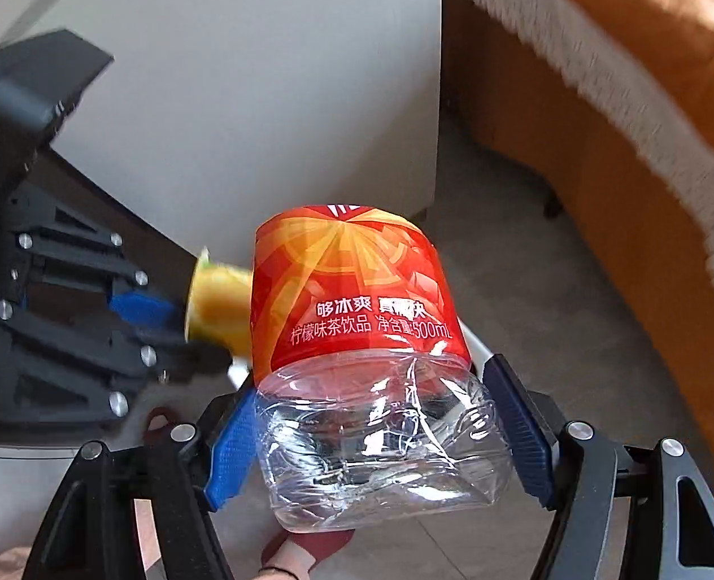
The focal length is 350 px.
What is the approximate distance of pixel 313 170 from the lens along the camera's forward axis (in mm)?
349

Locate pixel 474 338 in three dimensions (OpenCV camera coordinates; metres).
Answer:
(0.106, 0.045, 0.301)

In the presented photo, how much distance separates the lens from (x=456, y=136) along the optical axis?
28.14 inches

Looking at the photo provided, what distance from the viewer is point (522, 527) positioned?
468 millimetres

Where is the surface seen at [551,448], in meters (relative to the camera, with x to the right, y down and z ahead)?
(0.043, 0.036, 0.063)

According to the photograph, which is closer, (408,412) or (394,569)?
(408,412)

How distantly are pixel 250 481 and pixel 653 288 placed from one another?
760 millimetres

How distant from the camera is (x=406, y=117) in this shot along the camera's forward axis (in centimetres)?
34.9

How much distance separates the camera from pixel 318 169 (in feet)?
1.16

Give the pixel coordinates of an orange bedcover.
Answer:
(682, 92)

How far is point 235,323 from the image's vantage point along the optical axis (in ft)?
0.49

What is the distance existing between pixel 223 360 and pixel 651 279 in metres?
0.52

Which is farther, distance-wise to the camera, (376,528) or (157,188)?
(376,528)

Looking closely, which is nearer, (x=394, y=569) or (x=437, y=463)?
(x=437, y=463)

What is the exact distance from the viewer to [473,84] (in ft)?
1.52

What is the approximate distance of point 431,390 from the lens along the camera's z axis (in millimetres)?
85

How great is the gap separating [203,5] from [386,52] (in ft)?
0.56

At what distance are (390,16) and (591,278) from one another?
604mm
